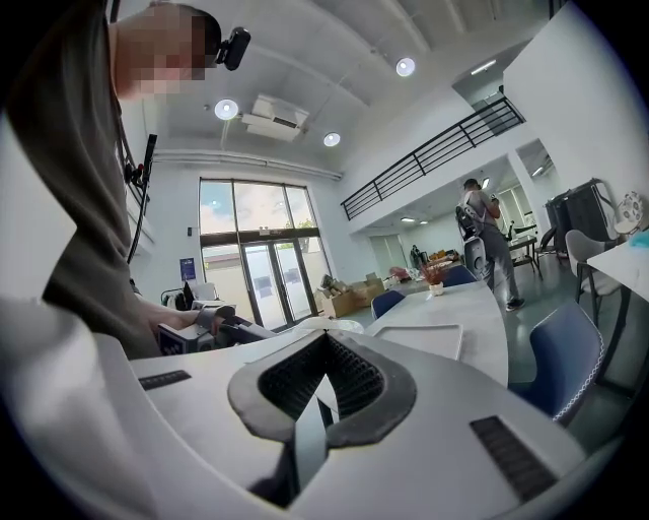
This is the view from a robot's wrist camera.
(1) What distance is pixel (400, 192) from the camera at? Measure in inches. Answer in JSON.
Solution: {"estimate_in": 159.1}
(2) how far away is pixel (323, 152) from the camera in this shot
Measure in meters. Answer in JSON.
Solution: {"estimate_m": 5.344}
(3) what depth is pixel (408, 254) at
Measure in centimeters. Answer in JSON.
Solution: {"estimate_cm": 789.7}
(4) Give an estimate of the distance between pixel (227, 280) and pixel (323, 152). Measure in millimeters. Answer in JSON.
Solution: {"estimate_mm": 5524}
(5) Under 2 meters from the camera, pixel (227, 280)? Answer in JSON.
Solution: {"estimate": false}
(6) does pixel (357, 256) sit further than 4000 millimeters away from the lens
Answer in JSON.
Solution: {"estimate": true}
